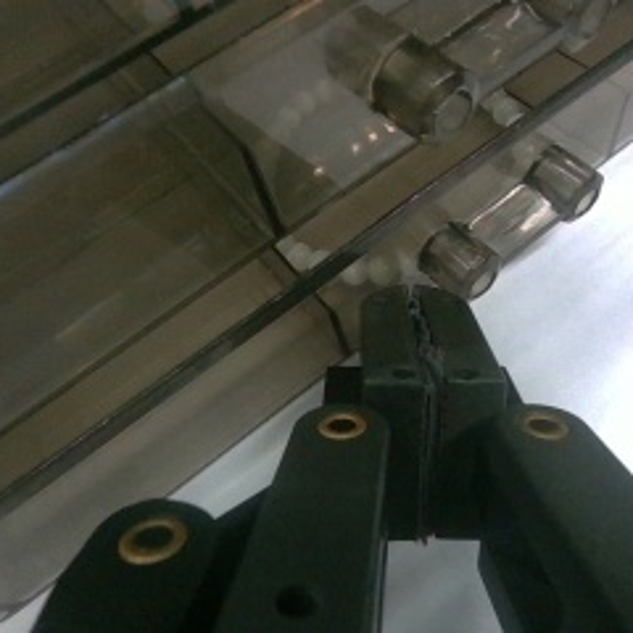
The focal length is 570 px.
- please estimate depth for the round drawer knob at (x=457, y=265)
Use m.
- About 0.089 m.
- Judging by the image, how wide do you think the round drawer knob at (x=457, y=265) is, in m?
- About 0.012 m.
